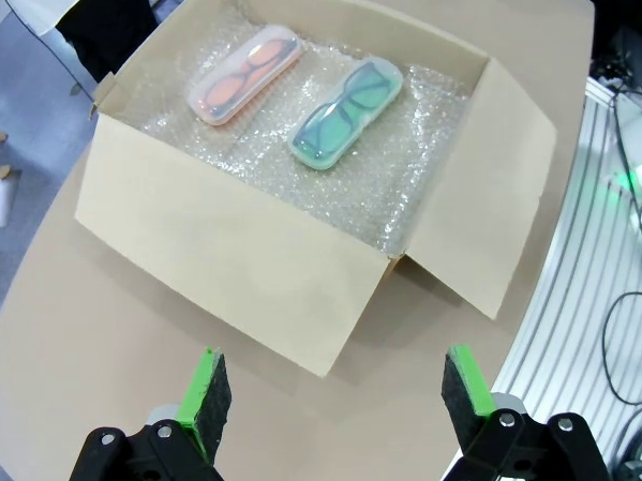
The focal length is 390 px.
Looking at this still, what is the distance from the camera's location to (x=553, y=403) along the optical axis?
0.48 meters

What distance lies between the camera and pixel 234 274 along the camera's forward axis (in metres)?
0.34

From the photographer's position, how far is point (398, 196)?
41.6 cm

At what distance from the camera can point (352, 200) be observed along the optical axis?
41.9cm

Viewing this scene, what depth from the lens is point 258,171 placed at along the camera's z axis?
0.43 metres

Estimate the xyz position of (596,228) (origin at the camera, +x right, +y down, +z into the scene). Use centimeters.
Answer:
(47.1, -2.3, 55.0)

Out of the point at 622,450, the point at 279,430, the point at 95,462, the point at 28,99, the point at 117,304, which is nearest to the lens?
the point at 95,462

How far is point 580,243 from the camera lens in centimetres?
54.4

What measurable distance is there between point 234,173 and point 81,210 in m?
0.19

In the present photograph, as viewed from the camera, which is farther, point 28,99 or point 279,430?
point 28,99

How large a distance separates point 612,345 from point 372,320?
449mm

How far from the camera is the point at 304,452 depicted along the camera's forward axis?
36.2cm

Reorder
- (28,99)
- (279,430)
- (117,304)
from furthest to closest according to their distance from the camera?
(28,99) → (117,304) → (279,430)

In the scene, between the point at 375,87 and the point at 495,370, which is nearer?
the point at 495,370

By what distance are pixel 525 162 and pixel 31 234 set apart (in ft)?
6.20

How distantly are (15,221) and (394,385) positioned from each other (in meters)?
1.91

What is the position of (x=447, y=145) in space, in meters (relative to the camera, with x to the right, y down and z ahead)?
(0.136, -0.103, 0.396)

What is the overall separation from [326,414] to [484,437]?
318 mm

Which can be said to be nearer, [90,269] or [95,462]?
[95,462]

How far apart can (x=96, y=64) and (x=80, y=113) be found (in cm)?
74.1

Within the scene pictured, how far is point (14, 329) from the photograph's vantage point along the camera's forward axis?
407 millimetres

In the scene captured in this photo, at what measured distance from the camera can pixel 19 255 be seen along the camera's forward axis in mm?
1423

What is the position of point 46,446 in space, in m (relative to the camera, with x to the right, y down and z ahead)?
(-0.359, 0.266, 0.365)
